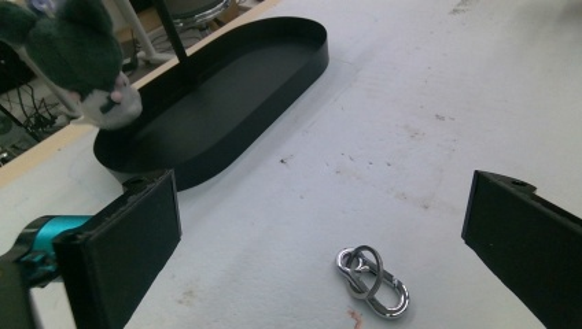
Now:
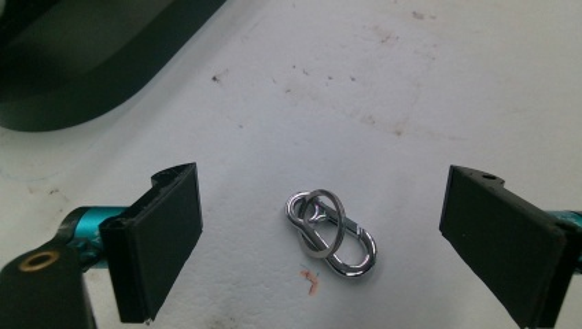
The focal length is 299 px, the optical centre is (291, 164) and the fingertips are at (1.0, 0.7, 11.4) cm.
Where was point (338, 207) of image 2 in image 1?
[378, 260]
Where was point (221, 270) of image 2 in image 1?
[285, 305]
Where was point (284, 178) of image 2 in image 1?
[335, 238]
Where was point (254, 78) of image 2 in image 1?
[312, 162]
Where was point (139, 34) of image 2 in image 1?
[233, 130]
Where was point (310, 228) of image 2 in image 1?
[355, 276]
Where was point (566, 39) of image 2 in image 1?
[565, 137]
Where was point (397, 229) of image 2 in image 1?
[426, 283]
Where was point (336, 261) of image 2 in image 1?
[376, 303]
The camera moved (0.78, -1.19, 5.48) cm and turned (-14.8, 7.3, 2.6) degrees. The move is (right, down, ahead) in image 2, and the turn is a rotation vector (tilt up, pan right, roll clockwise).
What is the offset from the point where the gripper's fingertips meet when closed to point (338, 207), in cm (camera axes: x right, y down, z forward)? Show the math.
In image 1: (378, 260)
Lens distortion: small
With the camera's turn undone = (378, 260) rotated by (14.8, -7.3, -2.6) degrees = (337, 175)
Parallax in y = 175 - 207 = -32 px
Pixels from centre = 175 - 164 = 11 px
Depth = (focal length · move down - pixels from centre · move ahead) / parallax = (299 · (-1.19) - 11 · 5.48) / (-32) = (-355.81 - 60.28) / (-32) = -416.09 / (-32) = 13.0 cm
Right of the camera = (x - centre x) · depth / focal length = (338 - 291) · 13.0 / 299 = 2.0 cm
Down from the camera = (y - centre y) · depth / focal length = (207 - 164) · 13.0 / 299 = 1.9 cm
Offset = (right, down, depth) - fingertips = (2.0, 1.9, 13.0) - (1.0, 0.7, 11.4) = (1.0, 1.2, 1.6) cm
Between the fingers? maybe
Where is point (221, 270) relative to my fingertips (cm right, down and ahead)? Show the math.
In image 1: (285, 305)
Lens distortion: small
With the camera's turn undone = (285, 305) rotated by (14.8, -7.3, -2.6) degrees = (253, 221)
Parallax in y = 221 - 270 = -49 px
Pixels from centre = 221 - 164 = 57 px
Depth = (focal length · move down - pixels from centre · move ahead) / parallax = (299 · (-1.19) - 57 · 5.48) / (-49) = (-355.81 - 312.36) / (-49) = -668.17 / (-49) = 13.6 cm
Right of the camera = (x - centre x) · depth / focal length = (221 - 291) · 13.6 / 299 = -3.2 cm
Down from the camera = (y - centre y) · depth / focal length = (270 - 164) · 13.6 / 299 = 4.8 cm
Offset = (right, down, depth) - fingertips = (-3.2, 4.8, 13.6) - (1.0, 0.7, 11.4) = (-4.2, 4.1, 2.2) cm
Between the fingers? no
